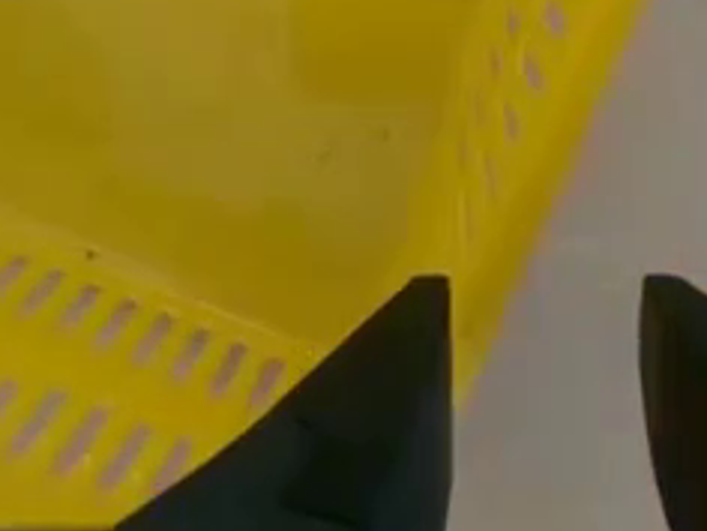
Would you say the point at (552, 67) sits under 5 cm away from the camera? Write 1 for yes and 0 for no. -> 0
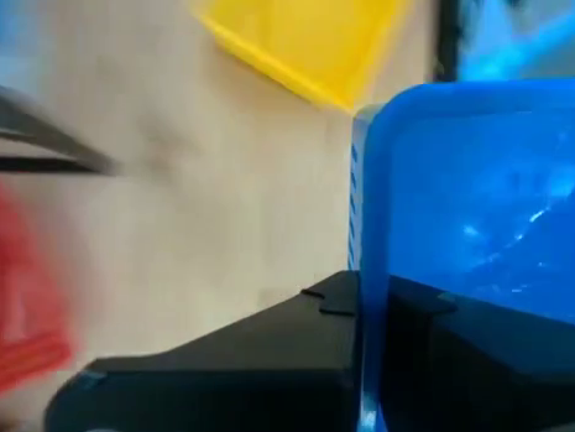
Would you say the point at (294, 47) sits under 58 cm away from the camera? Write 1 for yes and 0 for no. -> 1
